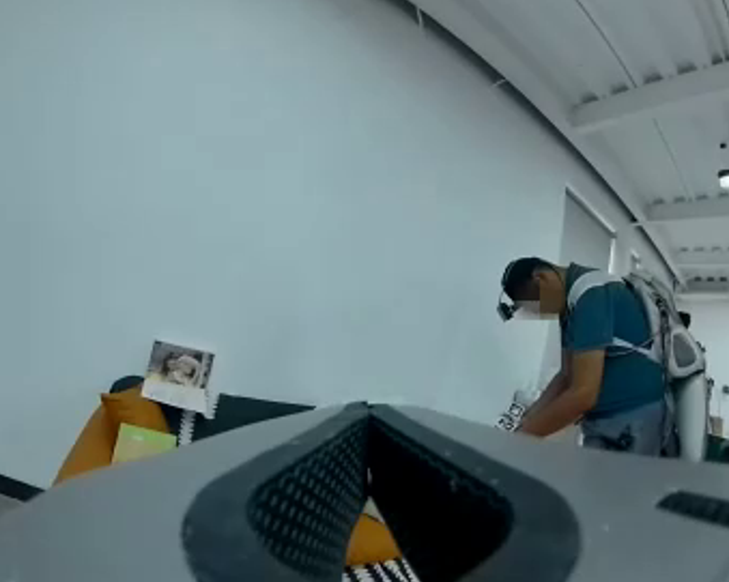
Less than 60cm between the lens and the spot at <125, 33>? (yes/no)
No
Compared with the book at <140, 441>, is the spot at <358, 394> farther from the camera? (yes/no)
Yes
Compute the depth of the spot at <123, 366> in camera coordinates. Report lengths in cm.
Roughly 95.0cm.
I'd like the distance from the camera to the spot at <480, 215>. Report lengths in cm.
The camera is 178.7cm from the spot at <480, 215>.
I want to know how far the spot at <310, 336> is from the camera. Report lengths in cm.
Looks like 129.4cm.
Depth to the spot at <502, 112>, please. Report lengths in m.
Its depth is about 1.898m.
